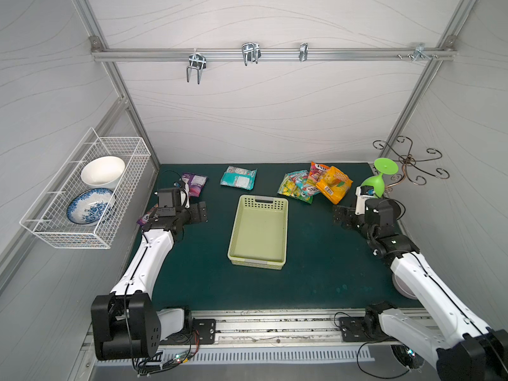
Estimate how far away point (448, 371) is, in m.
0.426
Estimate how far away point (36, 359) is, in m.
0.578
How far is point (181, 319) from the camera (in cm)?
63.5
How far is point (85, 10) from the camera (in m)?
0.725
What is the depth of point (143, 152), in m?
0.781
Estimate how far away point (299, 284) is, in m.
0.855
